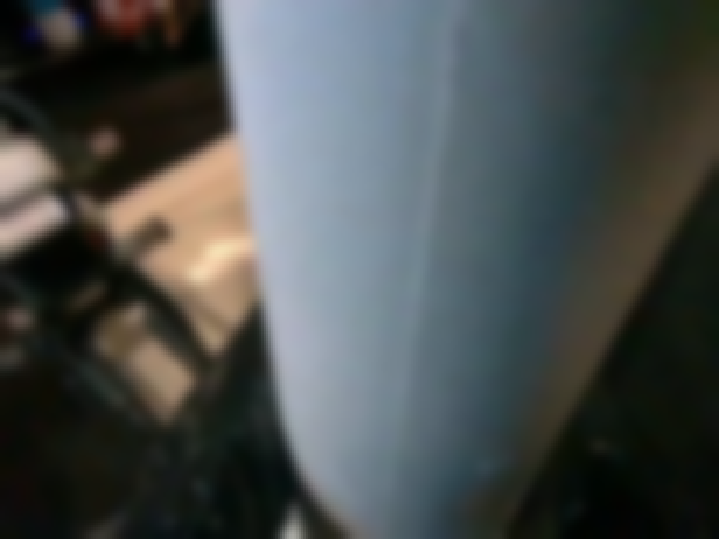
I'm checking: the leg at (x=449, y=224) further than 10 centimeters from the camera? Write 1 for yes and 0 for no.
0
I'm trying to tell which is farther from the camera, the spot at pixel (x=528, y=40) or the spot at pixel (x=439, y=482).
The spot at pixel (x=439, y=482)
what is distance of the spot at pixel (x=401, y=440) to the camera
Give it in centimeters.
6.1 centimeters
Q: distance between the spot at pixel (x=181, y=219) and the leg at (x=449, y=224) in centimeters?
36.0 centimeters
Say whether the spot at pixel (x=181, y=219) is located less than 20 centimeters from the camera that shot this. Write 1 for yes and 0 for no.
0
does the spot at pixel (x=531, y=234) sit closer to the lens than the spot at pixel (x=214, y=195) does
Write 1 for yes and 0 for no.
1
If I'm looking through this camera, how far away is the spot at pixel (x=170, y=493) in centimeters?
6.1 centimeters
